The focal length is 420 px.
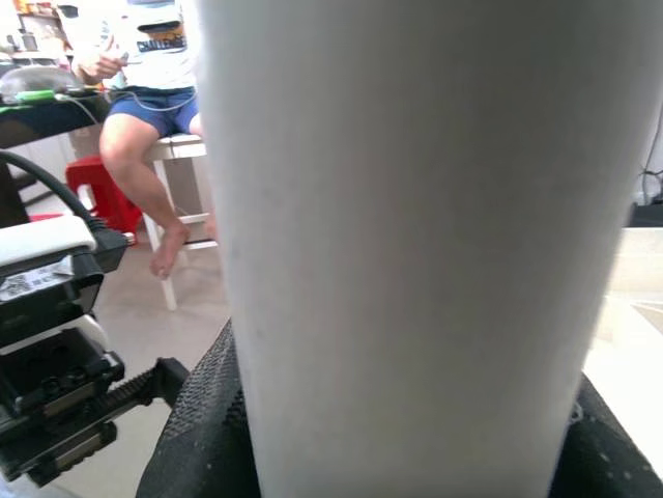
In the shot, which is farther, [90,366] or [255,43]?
[90,366]

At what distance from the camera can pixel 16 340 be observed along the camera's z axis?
0.15 metres

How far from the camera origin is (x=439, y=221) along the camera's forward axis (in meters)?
0.04

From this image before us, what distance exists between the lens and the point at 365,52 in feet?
0.13

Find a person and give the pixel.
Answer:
(146, 93)

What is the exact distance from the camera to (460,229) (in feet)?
0.15

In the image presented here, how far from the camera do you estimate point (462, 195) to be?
0.145 feet

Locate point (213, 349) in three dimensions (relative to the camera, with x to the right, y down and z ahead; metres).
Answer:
(-0.020, 0.018, 0.071)

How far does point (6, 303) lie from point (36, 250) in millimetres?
20

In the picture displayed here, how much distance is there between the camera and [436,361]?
0.172 ft

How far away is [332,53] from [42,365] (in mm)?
179

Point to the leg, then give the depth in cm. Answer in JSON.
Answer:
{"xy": [414, 229], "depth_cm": 4.6}

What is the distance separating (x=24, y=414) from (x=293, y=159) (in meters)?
0.17

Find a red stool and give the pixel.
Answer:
[98, 187]

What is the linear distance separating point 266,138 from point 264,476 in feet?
0.16

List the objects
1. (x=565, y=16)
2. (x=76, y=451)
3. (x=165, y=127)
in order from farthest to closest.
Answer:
(x=165, y=127) > (x=76, y=451) > (x=565, y=16)

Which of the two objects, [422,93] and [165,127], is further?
[165,127]

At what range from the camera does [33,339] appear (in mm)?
162

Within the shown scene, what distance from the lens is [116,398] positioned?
17.9cm

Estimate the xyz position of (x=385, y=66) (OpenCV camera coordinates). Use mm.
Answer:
(5, -16, 39)
